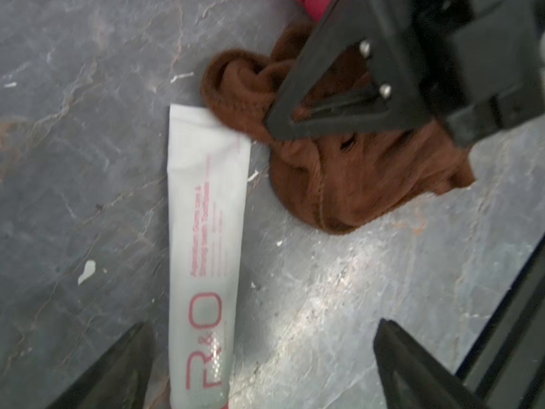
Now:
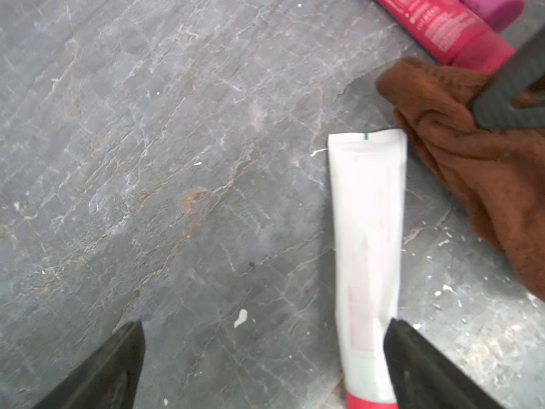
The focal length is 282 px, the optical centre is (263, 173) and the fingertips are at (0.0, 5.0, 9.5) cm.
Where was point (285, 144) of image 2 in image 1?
[139, 67]
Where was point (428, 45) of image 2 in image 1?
out of view
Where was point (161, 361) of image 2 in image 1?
out of view
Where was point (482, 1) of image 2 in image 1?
out of view
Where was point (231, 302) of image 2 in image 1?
[71, 256]
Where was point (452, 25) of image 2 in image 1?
out of view
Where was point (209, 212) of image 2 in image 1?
[32, 148]
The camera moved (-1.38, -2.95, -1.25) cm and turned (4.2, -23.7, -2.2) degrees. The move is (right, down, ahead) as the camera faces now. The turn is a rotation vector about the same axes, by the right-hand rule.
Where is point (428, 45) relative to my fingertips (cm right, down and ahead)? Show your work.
In image 1: out of view, so can't triangulate
Depth by eye ≈ 19.8 cm
Right of the camera ≈ 11.7 cm
Down from the camera ≈ -8.5 cm
Offset = (right, down, depth) − fingertips = (11.7, -8.5, 19.8) − (0.0, 5.0, 9.5) = (11.7, -13.5, 10.3) cm
Between the fingers? no
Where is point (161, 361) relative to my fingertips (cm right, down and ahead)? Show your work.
In image 1: out of view, so can't triangulate
Depth by eye ≈ 18.0 cm
Right of the camera ≈ -6.5 cm
Down from the camera ≈ 11.2 cm
Offset = (right, down, depth) − fingertips = (-6.5, 11.2, 18.0) − (0.0, 5.0, 9.5) = (-6.5, 6.2, 8.5) cm
Between the fingers? no
